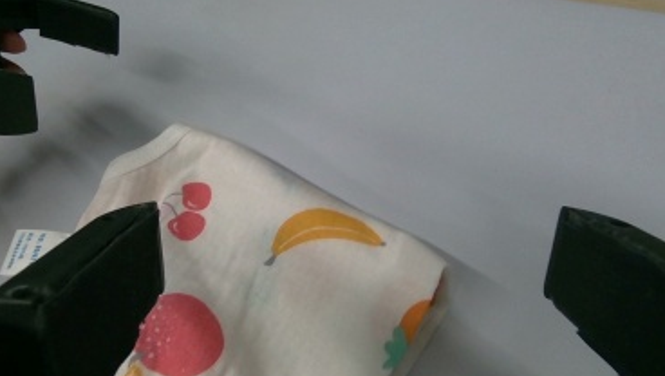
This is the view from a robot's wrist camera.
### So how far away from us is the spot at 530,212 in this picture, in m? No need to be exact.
0.16

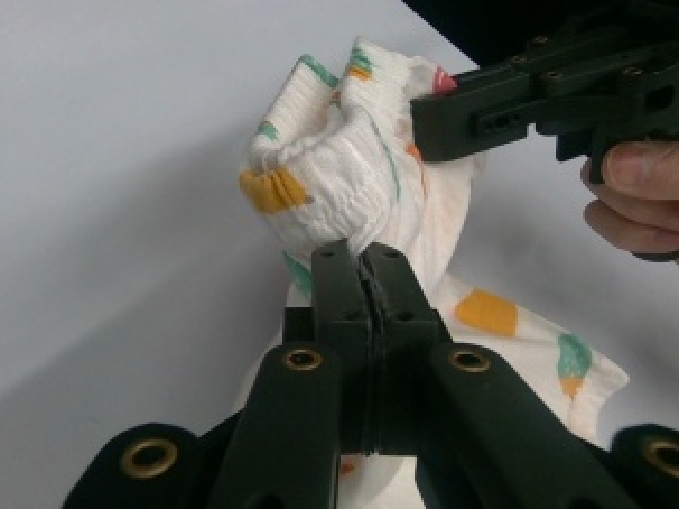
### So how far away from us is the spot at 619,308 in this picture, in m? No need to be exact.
0.30

